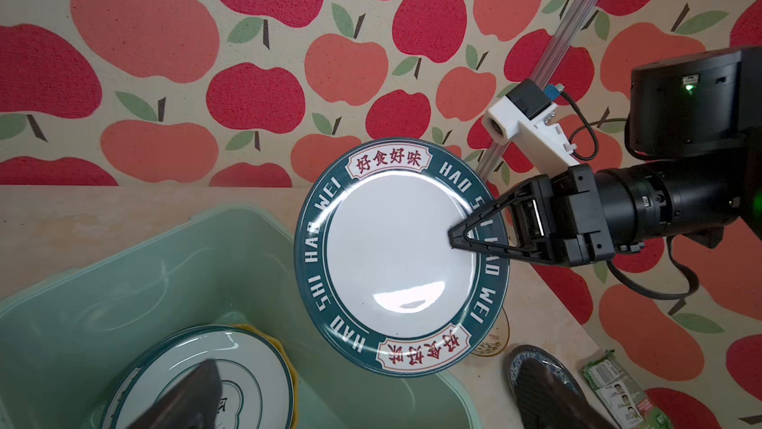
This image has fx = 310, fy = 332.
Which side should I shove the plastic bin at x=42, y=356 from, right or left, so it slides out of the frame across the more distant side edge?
Left.
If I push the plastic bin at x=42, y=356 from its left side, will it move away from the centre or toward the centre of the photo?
Toward the centre.
